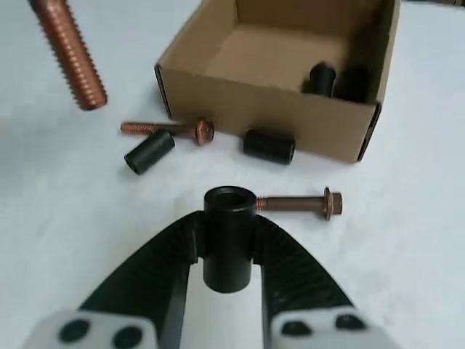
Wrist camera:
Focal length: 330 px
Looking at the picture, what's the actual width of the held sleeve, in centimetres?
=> 1.9 cm
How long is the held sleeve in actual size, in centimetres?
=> 4.4 cm
